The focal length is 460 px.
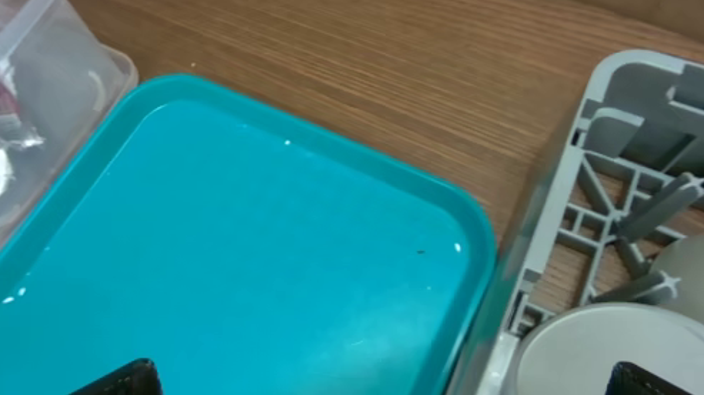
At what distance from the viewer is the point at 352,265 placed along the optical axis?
30.8 cm

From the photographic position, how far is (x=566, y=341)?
0.632ft

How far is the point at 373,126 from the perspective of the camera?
0.353 metres

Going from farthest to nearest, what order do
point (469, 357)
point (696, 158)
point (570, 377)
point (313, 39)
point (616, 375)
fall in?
1. point (313, 39)
2. point (696, 158)
3. point (469, 357)
4. point (570, 377)
5. point (616, 375)

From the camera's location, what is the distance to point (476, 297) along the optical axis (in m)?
0.276

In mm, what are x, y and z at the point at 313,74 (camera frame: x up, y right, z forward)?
(98, -30, 379)

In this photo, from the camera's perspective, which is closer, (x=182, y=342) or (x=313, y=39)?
(x=182, y=342)

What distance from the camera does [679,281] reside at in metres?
0.210

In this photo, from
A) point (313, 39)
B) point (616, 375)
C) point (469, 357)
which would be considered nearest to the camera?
point (616, 375)

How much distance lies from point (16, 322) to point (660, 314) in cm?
38.2

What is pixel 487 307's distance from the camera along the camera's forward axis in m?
0.249

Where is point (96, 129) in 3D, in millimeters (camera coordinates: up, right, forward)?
(52, -196, 370)

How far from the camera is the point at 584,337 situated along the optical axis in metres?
0.190

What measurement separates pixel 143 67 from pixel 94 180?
0.108 metres

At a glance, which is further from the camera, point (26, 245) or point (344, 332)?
point (26, 245)

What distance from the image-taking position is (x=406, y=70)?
1.214 feet

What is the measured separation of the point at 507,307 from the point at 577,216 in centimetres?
13.7

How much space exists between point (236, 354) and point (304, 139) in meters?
0.155

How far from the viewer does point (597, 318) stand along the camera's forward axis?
19.3cm

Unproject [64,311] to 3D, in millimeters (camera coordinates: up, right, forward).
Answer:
(-77, -192, 320)

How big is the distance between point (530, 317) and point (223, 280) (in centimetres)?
20.0

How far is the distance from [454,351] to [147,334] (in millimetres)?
197

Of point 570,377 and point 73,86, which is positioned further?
point 73,86
